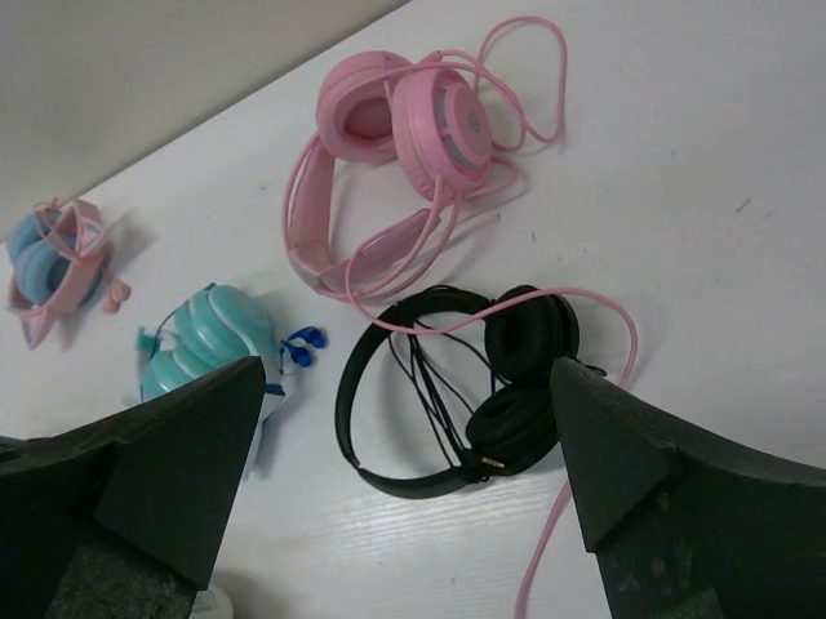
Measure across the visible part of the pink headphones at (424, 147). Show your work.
True size ≈ 15.5 cm
Endpoints: (340, 63), (474, 197)
Apparent size = √((474 − 340)² + (197 − 63)²) = 190 px
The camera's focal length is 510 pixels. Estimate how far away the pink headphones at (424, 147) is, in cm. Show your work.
Distance from the camera = focal length × true size / apparent size = 510 × 15.5 / 190 = 41.6 cm
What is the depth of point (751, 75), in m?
0.380
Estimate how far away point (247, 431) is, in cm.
13.8
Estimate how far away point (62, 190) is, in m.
0.699
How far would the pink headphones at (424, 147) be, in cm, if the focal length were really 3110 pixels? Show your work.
Distance from the camera = focal length × true size / apparent size = 3110 × 15.5 / 190 = 253.7 cm
